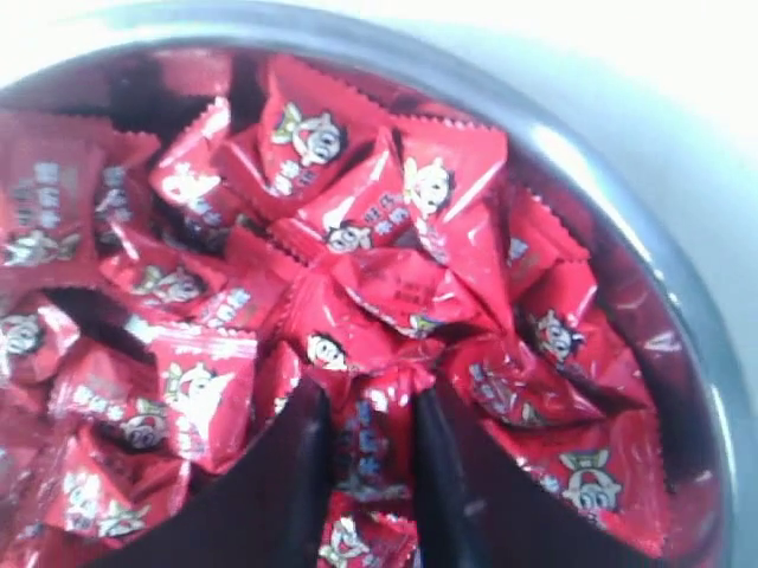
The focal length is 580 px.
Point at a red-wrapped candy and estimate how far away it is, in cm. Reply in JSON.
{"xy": [398, 284], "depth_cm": 13.0}
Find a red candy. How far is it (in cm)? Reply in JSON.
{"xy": [493, 369], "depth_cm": 13.9}
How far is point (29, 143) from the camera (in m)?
0.122
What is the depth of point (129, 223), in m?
0.136
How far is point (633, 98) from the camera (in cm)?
14.3
